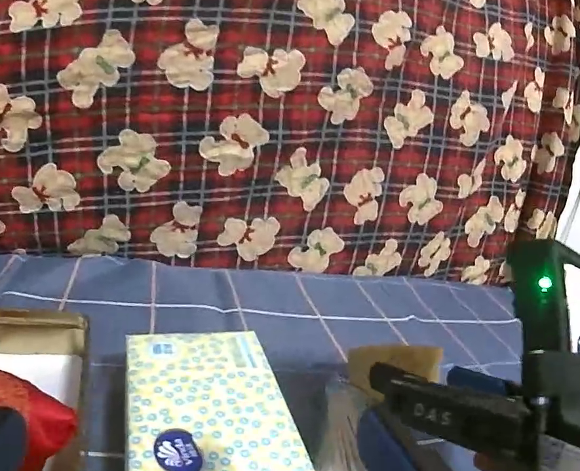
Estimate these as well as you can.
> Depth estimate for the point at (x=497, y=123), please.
53.0 centimetres
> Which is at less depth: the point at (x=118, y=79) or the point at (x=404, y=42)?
the point at (x=118, y=79)
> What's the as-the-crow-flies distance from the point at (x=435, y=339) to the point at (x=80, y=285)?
40.3 centimetres
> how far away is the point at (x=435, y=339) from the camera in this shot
44.2 centimetres
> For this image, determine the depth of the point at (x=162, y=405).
18.7 centimetres
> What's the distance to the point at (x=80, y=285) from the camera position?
37.1 centimetres
